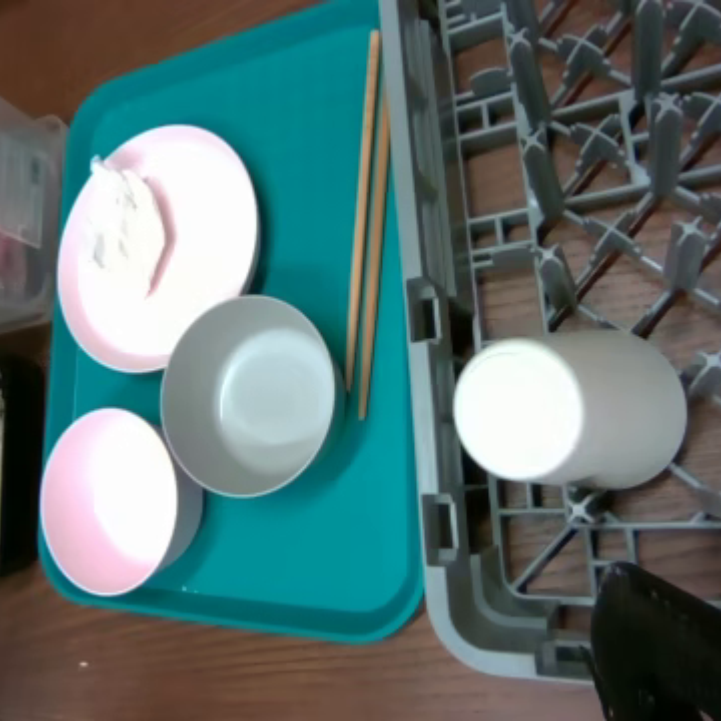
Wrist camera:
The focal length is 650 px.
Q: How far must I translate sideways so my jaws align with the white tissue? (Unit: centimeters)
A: left by 11.9
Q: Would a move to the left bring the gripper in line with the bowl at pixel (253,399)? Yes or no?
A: yes
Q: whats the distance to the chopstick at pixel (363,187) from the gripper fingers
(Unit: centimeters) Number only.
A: 35.4
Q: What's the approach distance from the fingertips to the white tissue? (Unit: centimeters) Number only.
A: 42.0
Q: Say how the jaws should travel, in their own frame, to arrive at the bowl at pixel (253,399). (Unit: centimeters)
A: left by 2.0, then down by 13.3, then forward by 30.9
